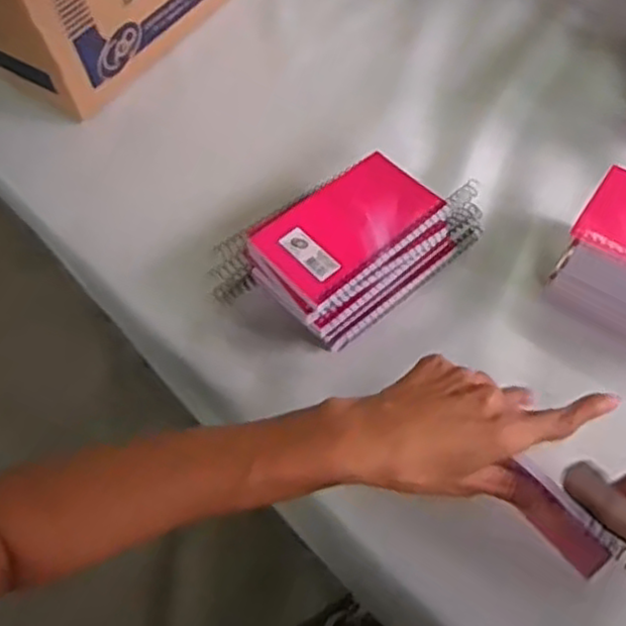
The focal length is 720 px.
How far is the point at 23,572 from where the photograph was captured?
1.324ft

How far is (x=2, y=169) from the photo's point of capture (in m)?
0.74

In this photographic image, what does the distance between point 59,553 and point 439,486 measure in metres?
0.21

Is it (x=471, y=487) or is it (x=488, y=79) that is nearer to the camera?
(x=471, y=487)

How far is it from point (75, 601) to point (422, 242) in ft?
3.81

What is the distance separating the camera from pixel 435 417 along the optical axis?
402 mm

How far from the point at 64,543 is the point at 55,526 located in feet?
0.03

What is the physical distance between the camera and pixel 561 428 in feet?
1.37

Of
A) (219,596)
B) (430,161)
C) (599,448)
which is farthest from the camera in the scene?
(219,596)

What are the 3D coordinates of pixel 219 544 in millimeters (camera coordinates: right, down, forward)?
(-172, 428, 1395)

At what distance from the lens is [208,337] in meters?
0.58

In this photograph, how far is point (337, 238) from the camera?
533 millimetres

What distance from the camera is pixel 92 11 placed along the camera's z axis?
25.92 inches

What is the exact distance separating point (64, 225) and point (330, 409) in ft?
1.32

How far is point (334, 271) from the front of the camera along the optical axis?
521 millimetres

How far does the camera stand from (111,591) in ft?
4.64

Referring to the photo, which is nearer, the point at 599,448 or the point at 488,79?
the point at 599,448

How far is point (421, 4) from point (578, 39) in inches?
6.89

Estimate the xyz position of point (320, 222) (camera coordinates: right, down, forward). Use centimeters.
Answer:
(0.6, -6.9, 54.0)

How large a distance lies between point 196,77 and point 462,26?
0.29 m

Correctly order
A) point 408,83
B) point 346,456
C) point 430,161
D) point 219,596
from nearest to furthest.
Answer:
point 346,456, point 430,161, point 408,83, point 219,596

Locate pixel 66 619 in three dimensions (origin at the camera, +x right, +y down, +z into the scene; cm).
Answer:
(-45.0, 55.7, 139.7)
